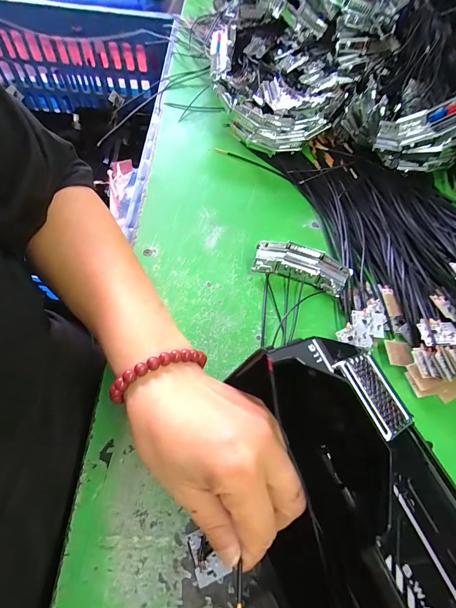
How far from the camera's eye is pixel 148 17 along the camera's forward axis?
669 mm

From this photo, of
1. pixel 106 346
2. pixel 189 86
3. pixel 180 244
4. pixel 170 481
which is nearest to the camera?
pixel 170 481

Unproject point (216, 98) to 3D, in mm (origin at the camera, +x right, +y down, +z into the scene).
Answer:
(-16, -301, 455)

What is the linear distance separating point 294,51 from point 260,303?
0.339m

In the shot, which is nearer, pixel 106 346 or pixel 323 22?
pixel 106 346

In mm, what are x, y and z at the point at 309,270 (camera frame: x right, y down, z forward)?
(88, -36, 334)

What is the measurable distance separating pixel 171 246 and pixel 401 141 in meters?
0.289

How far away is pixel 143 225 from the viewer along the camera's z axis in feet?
1.177

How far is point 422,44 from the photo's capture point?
349 mm

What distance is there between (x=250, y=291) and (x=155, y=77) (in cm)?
74.2

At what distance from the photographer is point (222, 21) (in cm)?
50.1

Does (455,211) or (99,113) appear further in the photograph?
(99,113)

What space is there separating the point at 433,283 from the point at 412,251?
0.145 feet

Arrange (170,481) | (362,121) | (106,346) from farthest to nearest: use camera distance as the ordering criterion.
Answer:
(362,121) > (106,346) > (170,481)

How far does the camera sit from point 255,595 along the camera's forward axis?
21.8 centimetres

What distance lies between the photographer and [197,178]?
15.98 inches

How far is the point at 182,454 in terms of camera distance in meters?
0.159

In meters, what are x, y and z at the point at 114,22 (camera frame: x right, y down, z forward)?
(-0.253, -0.628, 0.692)

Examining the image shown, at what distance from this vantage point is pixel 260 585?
0.726 feet

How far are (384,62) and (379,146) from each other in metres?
0.108

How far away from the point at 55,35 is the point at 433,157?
855mm

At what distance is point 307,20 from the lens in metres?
0.383

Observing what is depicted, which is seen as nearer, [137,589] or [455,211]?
[137,589]
